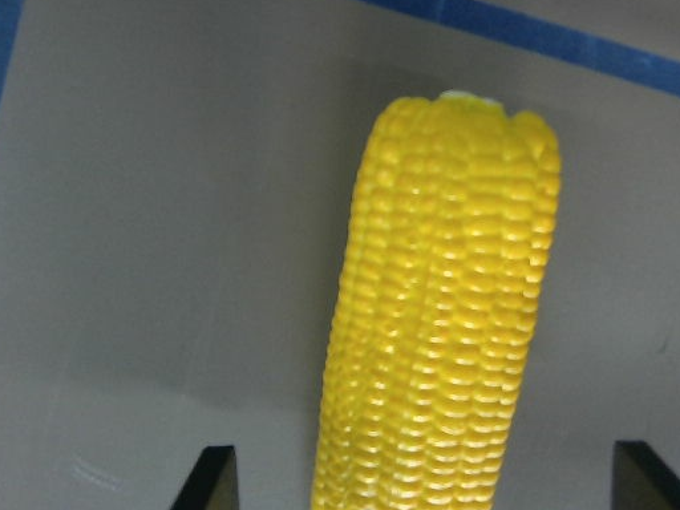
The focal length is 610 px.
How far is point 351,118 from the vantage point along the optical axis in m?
0.177

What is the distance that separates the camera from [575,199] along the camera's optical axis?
0.181m

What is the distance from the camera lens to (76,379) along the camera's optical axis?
185 mm

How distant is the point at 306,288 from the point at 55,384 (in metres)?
0.078

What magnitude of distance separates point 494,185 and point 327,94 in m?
0.064

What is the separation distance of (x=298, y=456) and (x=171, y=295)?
61mm

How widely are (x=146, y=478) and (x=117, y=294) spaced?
5.6 cm

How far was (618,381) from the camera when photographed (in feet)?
0.614

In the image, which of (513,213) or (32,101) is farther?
(32,101)

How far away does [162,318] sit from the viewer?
18.3 cm

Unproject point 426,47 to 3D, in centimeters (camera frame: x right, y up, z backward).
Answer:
(2.5, 6.0, -17.5)

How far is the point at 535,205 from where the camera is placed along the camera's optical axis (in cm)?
13.9

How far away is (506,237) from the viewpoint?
138 millimetres

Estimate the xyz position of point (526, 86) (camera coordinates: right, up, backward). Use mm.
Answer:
(55, 49, -177)

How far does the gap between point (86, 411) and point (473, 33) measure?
15.8 centimetres

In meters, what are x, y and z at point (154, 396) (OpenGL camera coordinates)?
(-0.054, -0.042, -0.186)

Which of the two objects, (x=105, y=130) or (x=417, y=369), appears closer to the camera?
(x=417, y=369)

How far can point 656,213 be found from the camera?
0.595 feet

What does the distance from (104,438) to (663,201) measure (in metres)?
0.182

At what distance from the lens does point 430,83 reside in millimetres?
176
